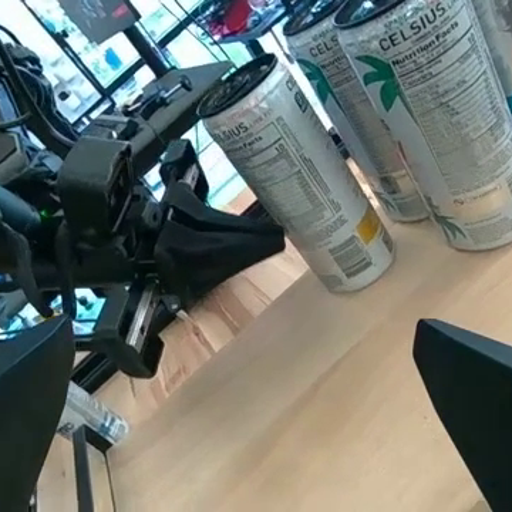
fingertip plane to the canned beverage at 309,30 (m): 0.187
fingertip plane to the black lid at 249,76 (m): 0.176
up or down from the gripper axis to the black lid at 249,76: up
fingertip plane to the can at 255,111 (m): 0.160
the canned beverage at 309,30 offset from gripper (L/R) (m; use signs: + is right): 0.043
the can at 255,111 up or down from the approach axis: up
